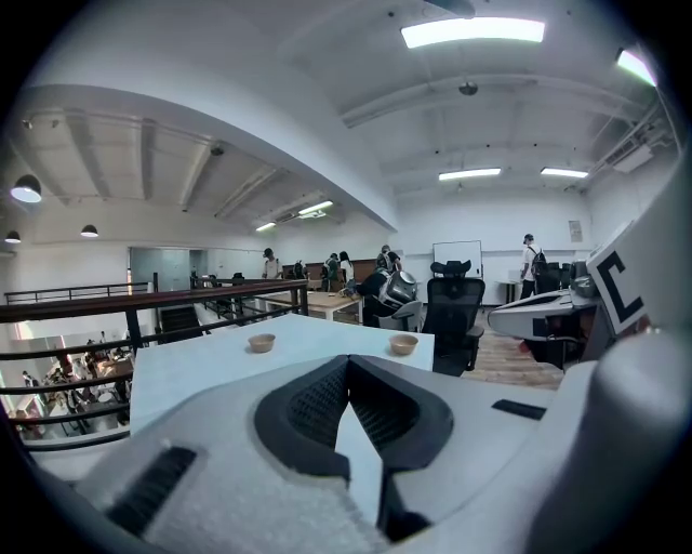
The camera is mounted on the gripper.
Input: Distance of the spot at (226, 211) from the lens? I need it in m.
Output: The spot at (226, 211) sits about 4.52 m away.
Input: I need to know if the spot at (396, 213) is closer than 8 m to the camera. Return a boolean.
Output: true
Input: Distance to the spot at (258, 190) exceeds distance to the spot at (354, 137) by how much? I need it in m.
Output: Around 1.70 m deeper.
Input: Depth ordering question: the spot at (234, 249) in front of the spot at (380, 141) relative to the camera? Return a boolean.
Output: false
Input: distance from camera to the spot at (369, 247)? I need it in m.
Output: About 4.78 m from the camera.
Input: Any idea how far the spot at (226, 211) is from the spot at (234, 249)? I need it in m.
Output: My estimate is 1.33 m.
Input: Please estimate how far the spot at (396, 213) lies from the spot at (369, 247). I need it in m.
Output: Approximately 1.24 m.
